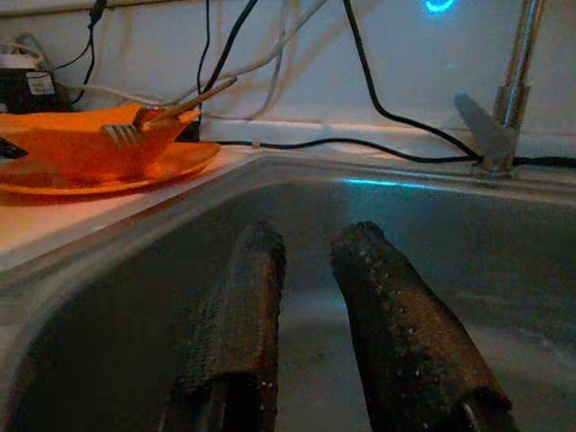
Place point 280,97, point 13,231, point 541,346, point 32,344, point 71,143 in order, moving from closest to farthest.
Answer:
point 32,344 → point 13,231 → point 71,143 → point 541,346 → point 280,97

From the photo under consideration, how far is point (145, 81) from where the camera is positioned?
0.554 meters

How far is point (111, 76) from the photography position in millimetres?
584

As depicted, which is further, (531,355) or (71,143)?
(531,355)

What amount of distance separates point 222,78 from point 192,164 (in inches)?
6.70

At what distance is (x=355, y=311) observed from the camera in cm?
7.9

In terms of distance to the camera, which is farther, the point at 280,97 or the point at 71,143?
the point at 280,97

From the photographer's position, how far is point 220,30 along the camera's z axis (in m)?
0.469

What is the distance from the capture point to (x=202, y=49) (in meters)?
0.490

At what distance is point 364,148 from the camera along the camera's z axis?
0.449 metres

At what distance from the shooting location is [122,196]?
12.86 inches

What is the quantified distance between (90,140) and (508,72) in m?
0.386

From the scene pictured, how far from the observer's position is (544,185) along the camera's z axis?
0.335m

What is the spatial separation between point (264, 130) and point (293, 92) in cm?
6.6

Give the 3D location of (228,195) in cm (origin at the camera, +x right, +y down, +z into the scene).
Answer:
(-5.4, -1.5, 33.7)

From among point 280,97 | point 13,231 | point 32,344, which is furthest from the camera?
point 280,97

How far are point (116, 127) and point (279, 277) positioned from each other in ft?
0.853

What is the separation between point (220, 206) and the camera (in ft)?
1.064

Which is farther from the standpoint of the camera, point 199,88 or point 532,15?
point 199,88

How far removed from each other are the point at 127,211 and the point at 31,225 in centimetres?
6.5

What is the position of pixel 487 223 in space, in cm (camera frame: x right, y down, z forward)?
(19.4, 1.2, 34.5)

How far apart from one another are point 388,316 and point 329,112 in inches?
16.80

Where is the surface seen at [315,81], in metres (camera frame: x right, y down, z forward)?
(0.037, -0.164, 0.454)
